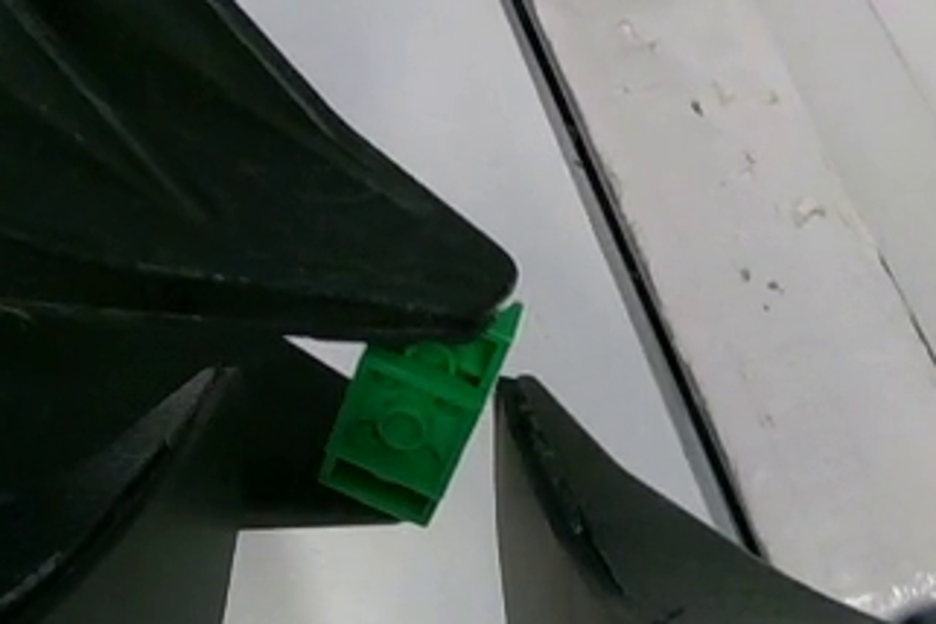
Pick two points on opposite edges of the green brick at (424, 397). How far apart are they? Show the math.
Actual size ≈ 1.6 cm
Endpoints: (356, 368), (477, 420)
Apparent size = √((477 − 356)² + (420 − 368)²) = 132 px
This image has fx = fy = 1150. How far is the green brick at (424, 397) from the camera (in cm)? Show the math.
Depth = focal length × actual size ÷ apparent size = 1150 × 1.6 ÷ 132 = 13.9 cm
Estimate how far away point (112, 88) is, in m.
0.134
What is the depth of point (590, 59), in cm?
50.1
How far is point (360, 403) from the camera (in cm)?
13.9
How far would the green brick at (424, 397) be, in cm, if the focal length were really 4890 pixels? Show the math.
Depth = focal length × actual size ÷ apparent size = 4890 × 1.6 ÷ 132 = 59.3 cm
